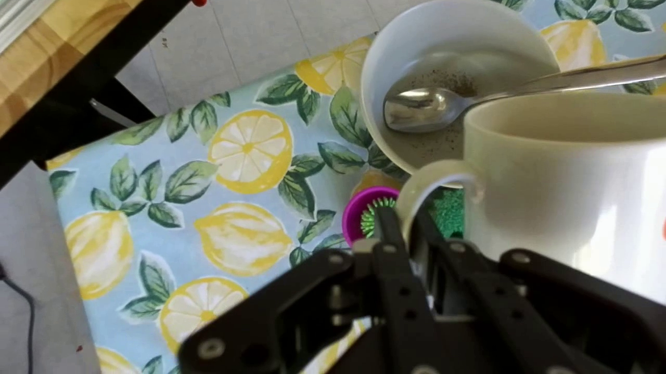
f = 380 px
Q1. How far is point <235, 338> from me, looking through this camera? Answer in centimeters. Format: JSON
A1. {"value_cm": 8.7}

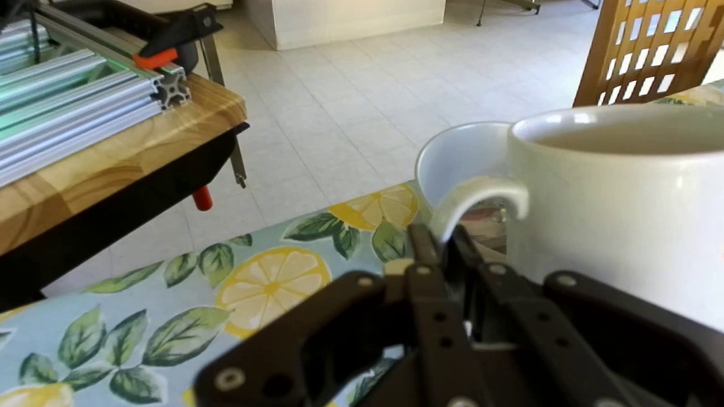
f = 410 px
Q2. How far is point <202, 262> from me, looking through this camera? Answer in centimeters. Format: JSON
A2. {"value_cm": 30.0}

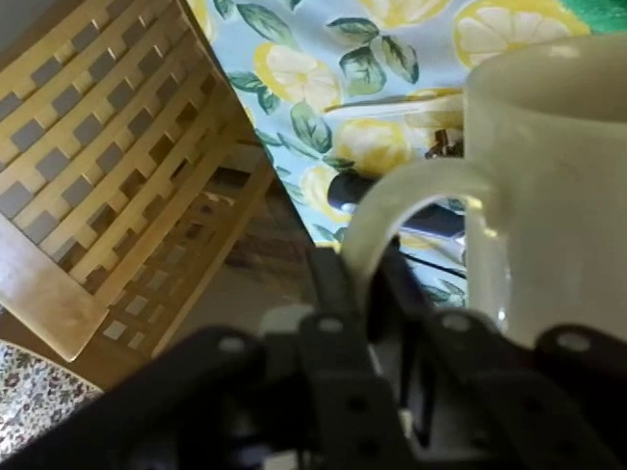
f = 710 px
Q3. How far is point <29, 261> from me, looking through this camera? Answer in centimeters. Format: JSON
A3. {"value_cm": 89.4}

